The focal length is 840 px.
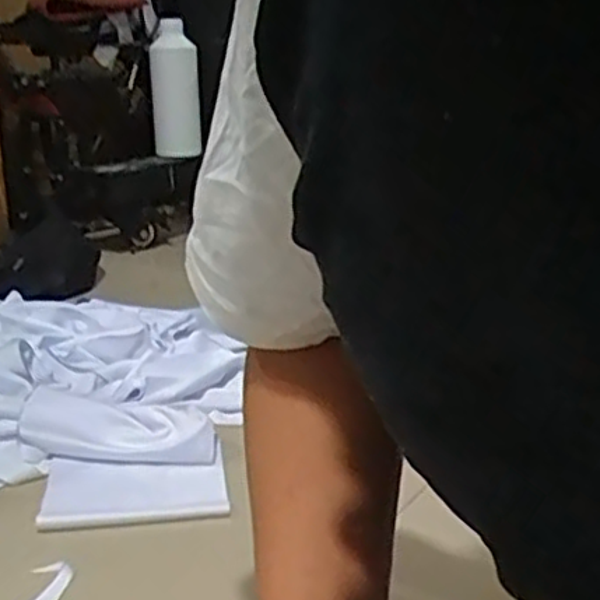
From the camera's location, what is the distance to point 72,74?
155.2cm

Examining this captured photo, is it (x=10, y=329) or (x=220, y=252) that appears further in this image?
(x=10, y=329)

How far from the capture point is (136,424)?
0.779m

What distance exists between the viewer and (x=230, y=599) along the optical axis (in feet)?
1.875

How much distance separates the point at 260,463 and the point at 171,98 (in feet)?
3.969

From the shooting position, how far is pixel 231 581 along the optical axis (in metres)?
0.588

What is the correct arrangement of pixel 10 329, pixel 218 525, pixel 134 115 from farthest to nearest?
pixel 134 115
pixel 10 329
pixel 218 525

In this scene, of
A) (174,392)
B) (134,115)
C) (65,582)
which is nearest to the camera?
(65,582)

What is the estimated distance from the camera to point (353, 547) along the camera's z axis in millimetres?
366

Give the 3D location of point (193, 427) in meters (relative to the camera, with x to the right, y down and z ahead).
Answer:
(-0.096, 0.115, 0.761)

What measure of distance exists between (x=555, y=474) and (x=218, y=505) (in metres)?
0.340

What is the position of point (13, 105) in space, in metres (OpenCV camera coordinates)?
(-0.499, -0.338, 1.491)

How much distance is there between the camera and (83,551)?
61.4 cm

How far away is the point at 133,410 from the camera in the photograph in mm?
803

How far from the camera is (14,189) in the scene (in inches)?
59.63

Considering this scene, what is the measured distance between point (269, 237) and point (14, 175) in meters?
1.285

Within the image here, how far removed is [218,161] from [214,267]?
0.051m

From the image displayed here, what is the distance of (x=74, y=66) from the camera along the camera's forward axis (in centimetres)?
154.7

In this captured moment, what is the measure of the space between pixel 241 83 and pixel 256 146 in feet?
0.081

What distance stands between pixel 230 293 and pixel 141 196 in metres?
1.116

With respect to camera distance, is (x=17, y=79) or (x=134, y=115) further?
(x=134, y=115)

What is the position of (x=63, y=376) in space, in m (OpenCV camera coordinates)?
(-0.244, 0.080, 0.872)

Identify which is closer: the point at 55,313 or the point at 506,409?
the point at 506,409
